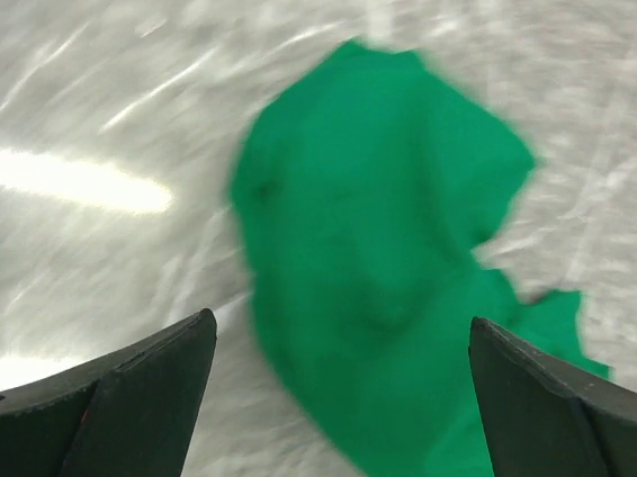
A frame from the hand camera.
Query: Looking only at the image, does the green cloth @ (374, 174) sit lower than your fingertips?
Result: nope
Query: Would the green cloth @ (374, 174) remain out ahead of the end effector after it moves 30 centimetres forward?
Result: nope
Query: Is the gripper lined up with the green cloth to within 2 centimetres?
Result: nope
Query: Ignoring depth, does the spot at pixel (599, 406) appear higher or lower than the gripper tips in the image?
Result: lower
